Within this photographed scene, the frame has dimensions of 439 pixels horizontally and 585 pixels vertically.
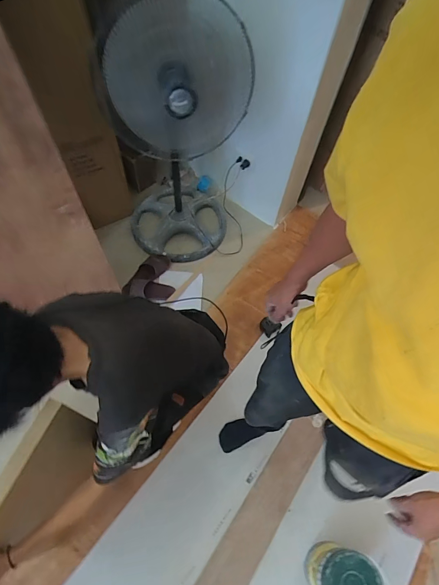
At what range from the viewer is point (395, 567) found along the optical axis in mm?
1000

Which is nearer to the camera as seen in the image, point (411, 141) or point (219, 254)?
point (411, 141)

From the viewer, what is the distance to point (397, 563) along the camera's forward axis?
3.294ft

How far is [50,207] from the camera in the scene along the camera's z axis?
1.119 meters

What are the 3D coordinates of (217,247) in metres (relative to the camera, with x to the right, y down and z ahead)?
(-0.005, -0.228, 1.742)

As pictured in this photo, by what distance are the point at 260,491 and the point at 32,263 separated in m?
1.137

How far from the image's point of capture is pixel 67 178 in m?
1.077

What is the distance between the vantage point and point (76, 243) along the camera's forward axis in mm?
1249

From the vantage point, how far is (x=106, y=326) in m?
0.718

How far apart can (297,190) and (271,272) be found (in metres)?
0.479

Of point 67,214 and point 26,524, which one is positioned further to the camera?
point 67,214

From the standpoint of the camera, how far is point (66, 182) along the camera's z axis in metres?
1.086

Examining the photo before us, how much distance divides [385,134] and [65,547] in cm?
136.3

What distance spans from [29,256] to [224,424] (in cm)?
92.3

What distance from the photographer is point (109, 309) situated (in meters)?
0.741

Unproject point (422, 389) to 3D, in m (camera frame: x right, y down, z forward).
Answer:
(0.192, 0.092, 0.300)

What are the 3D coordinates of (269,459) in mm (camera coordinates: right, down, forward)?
(184, 608, 1154)

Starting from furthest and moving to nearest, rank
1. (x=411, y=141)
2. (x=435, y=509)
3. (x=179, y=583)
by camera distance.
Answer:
(x=179, y=583), (x=435, y=509), (x=411, y=141)

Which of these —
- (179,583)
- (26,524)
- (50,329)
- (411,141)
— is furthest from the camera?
(179,583)

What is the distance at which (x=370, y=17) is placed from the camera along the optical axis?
1.190 meters

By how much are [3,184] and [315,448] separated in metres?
1.327

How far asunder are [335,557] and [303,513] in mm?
205

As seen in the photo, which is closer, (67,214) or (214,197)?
(67,214)
